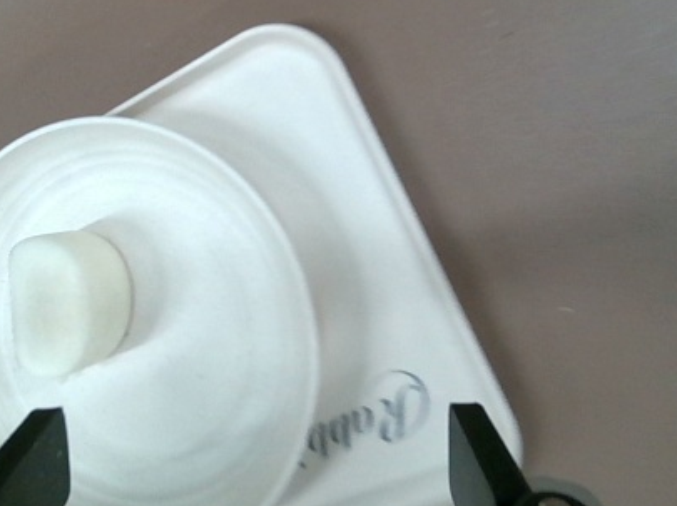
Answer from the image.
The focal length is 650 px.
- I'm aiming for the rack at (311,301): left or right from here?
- Rack not visible.
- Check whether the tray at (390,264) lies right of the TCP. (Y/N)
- Y.
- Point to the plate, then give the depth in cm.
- (198,281), 29.0 cm
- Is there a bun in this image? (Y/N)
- Y.
